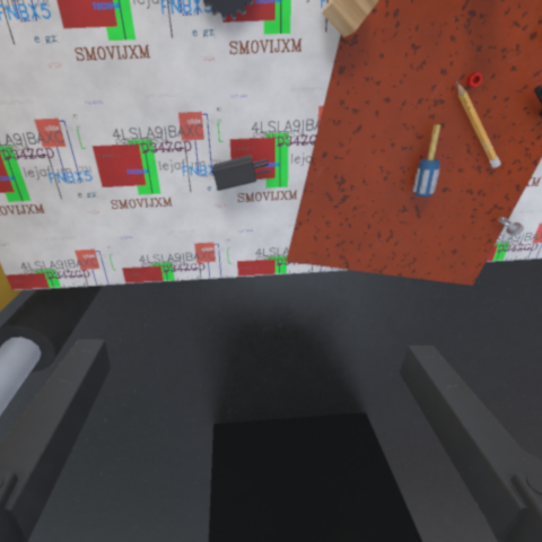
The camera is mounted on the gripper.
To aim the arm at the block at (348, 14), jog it 0.099 m right and 0.156 m up.
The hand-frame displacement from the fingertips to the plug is 0.008 m left, 0.010 m up and 0.298 m forward.
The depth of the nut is 0.373 m.
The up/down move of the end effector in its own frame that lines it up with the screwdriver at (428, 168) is 0.010 m up.
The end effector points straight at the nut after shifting 0.254 m right and 0.103 m up.
